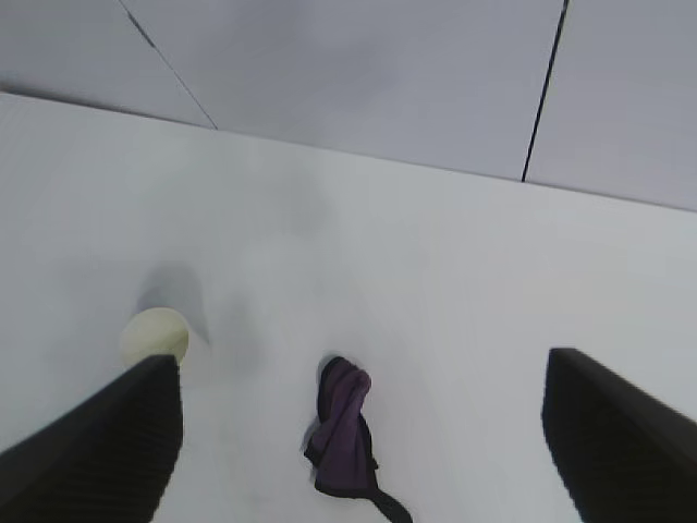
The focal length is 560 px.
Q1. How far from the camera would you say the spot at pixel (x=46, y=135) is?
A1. It's roughly 78.1 cm from the lens.

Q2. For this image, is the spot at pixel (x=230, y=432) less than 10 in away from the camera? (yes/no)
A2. No

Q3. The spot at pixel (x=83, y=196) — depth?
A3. Depth: 72.3 cm.

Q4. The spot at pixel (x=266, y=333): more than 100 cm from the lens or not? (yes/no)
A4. No

